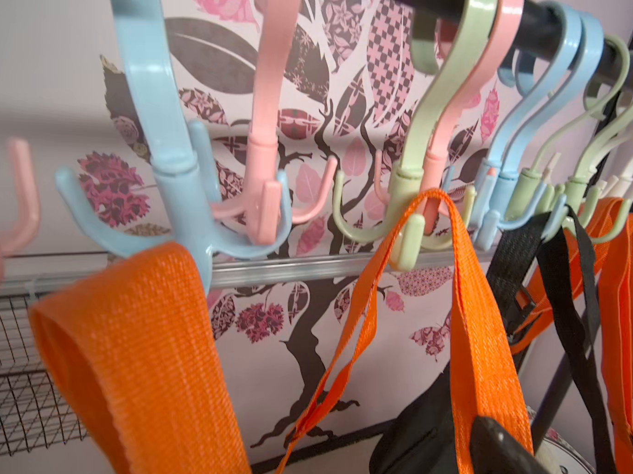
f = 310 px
sideways move needed to align with the orange bag at (188, 439)? (Unit: cm) No need to be exact. Say it as you would aloud. Answer: four centimetres left
